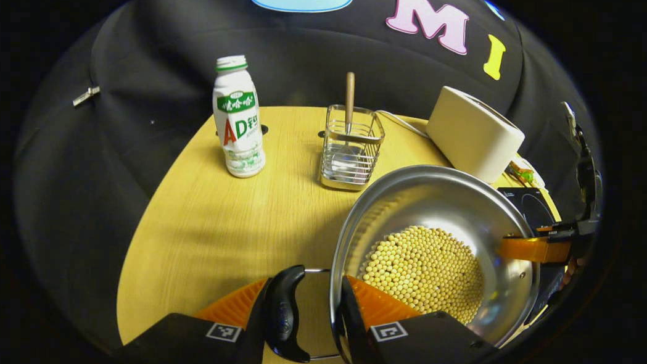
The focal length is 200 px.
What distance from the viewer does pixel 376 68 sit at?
52.1cm

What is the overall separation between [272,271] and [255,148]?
0.580 feet

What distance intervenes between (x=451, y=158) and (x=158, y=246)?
55.7 cm

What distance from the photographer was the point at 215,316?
0.218 ft

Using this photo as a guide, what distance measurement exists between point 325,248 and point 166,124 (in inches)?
24.22

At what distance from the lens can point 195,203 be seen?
226mm

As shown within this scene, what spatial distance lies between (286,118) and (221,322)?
472 mm

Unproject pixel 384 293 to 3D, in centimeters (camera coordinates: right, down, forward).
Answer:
(4.1, 8.1, 10.7)

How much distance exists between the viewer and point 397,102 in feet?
2.04

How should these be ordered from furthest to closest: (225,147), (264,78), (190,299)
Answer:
(264,78) > (225,147) > (190,299)

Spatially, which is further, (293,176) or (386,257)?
(293,176)

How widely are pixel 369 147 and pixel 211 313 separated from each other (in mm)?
245

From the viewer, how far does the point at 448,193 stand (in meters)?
0.22

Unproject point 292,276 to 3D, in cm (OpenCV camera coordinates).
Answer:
(-2.1, 7.4, 12.4)

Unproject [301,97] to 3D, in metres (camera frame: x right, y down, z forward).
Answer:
(-0.065, -0.299, 0.570)

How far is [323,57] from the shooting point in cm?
47.4

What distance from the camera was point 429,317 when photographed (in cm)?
6.1

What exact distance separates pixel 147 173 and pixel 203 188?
41.7cm

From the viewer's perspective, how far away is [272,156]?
0.33 meters

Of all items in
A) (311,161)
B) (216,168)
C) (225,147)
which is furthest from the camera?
(311,161)

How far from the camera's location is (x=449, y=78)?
1.773 ft

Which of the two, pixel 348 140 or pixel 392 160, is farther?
pixel 392 160

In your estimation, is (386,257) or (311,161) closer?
(386,257)
